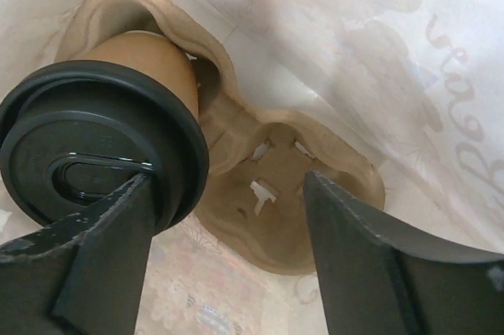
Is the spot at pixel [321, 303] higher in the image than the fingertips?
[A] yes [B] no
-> [B] no
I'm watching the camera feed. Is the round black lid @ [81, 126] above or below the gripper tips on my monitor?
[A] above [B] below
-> [A] above
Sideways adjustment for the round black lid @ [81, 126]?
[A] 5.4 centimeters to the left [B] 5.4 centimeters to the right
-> [A] 5.4 centimeters to the left
